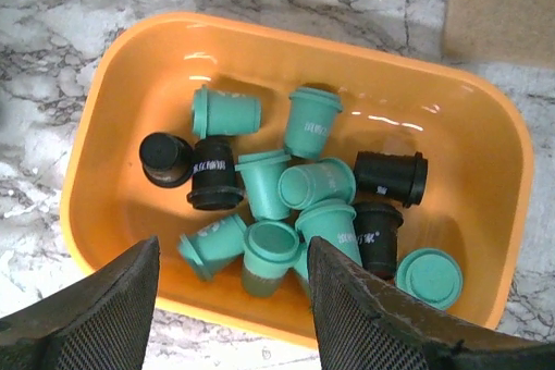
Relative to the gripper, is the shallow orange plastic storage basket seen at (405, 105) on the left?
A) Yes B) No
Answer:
B)
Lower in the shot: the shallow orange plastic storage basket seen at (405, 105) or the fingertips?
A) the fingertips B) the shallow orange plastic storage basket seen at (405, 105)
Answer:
A)
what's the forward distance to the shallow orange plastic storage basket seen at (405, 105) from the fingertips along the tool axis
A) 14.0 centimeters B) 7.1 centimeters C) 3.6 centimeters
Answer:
A)
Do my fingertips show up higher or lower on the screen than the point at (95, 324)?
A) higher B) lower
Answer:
A)
